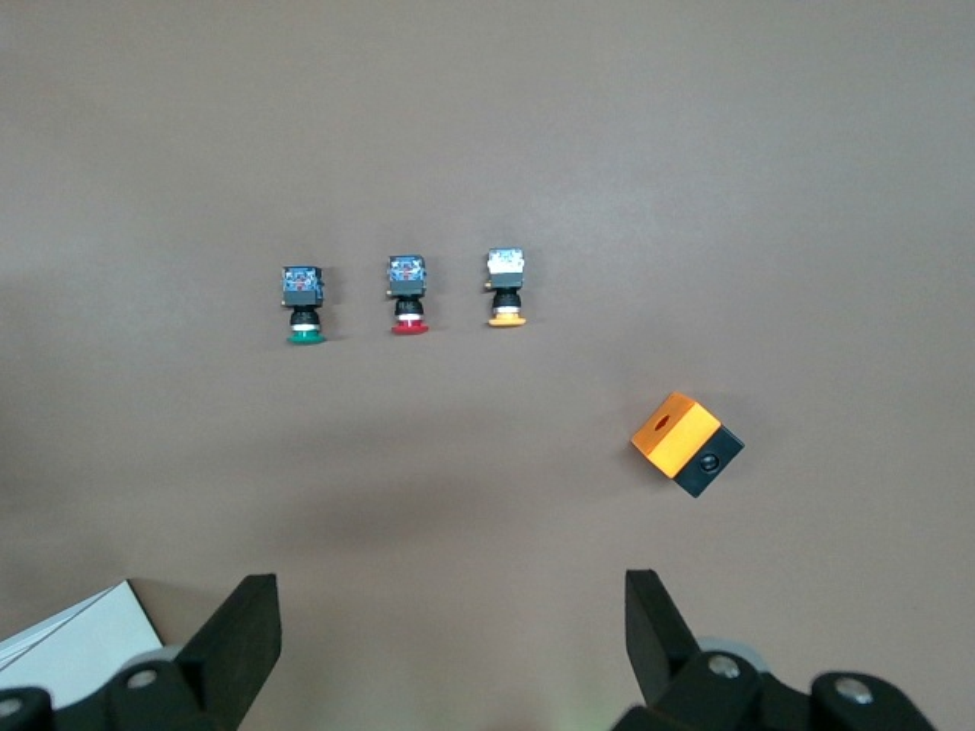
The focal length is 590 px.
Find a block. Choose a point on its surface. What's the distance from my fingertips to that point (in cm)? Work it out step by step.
Where the fingertips would meet: at (452, 582), depth ≈ 16.4 cm
Block: at (689, 445), depth ≈ 56.5 cm
Ahead = object depth - fingertip depth = 56.5 - 16.4 = 40.1 cm
Right of the fingertips ≈ 20.1 cm
Down from the fingertips ≈ 1.5 cm
Total distance = sqrt(ahead^2 + right^2 + down^2) = sqrt(40.1^2 + 20.1^2 + 1.5^2) = 44.9 cm
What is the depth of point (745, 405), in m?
0.636
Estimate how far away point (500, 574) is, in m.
0.663
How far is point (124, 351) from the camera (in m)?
0.641
